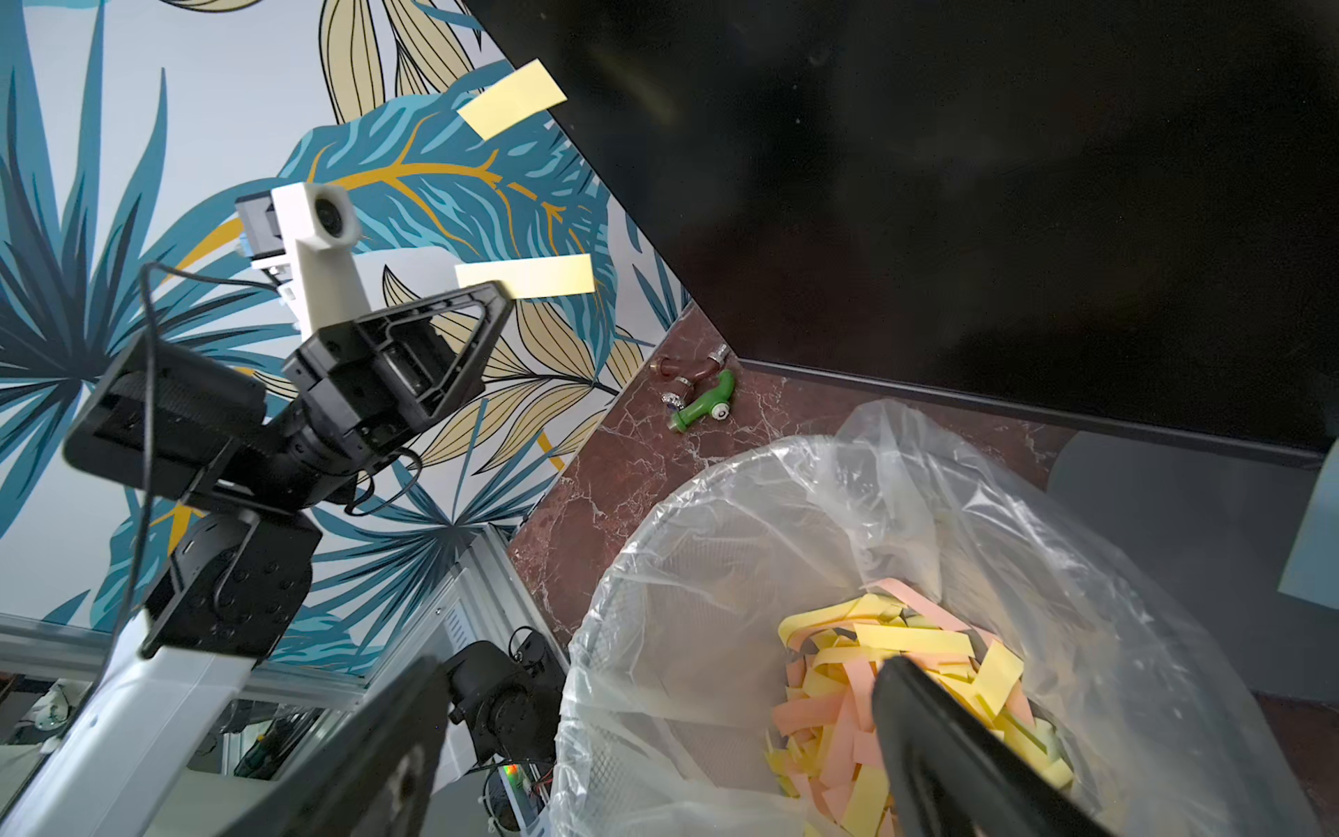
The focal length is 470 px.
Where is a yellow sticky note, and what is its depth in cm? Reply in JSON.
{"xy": [524, 278], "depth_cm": 25.4}
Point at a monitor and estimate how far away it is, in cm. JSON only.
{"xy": [941, 180], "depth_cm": 17.0}
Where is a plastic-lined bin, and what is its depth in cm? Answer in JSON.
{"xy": [616, 578], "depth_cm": 24.7}
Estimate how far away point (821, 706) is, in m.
0.359
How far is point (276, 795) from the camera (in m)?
0.063
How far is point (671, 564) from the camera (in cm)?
26.2
